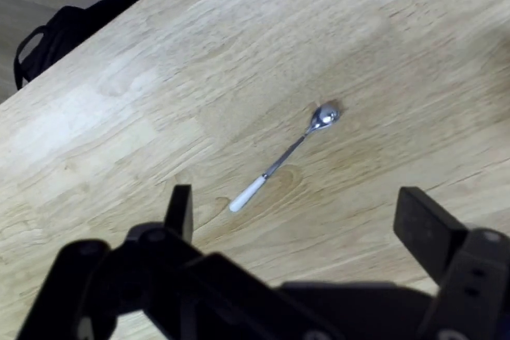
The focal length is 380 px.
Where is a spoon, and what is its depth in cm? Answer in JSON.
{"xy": [325, 114], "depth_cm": 40.4}
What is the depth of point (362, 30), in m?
0.38
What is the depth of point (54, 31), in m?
0.75
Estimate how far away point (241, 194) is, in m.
0.46
